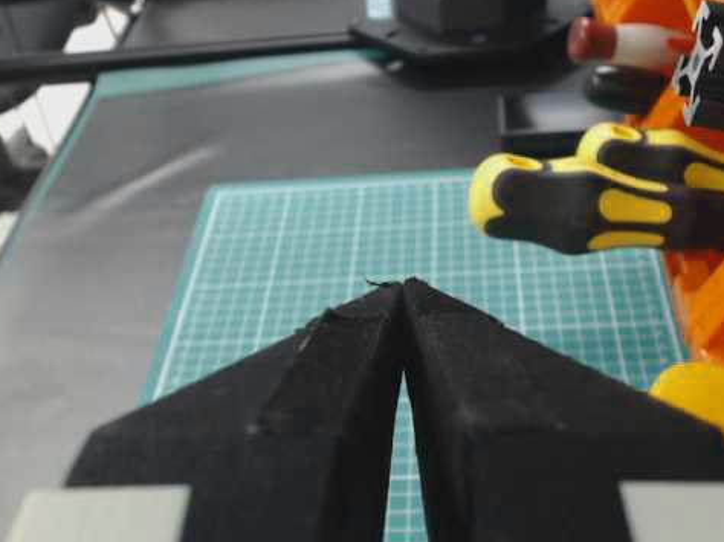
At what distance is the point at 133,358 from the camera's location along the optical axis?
1.812 feet

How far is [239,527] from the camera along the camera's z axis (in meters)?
0.069

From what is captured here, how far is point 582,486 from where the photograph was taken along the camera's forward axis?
0.238ft

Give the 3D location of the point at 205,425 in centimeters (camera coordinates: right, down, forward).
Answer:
(-1.3, 1.3, 8.2)

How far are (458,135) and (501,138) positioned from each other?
0.154 feet

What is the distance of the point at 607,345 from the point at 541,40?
29.9cm

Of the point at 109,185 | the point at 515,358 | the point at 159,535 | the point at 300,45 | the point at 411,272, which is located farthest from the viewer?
the point at 300,45

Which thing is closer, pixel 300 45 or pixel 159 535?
pixel 159 535

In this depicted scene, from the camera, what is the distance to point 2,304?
0.599m

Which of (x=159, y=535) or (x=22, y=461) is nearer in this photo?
(x=159, y=535)

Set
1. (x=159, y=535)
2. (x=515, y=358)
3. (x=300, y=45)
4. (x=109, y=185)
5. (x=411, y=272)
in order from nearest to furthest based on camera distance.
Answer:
(x=159, y=535)
(x=515, y=358)
(x=411, y=272)
(x=109, y=185)
(x=300, y=45)

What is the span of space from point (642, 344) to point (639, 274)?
55 mm

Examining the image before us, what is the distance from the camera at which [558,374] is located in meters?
0.097

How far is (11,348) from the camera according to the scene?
570 mm

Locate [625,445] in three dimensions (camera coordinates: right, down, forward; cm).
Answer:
(2.1, 1.4, 7.7)

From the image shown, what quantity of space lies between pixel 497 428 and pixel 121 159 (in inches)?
25.70

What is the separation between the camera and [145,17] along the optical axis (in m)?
0.886

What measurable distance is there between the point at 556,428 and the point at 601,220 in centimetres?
24.0

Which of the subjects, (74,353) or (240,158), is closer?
(74,353)

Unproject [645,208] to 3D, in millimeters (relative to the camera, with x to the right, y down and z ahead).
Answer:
(90, -20, 314)

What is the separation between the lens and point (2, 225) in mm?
1865

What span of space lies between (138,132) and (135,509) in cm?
68.1

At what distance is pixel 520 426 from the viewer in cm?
8.0
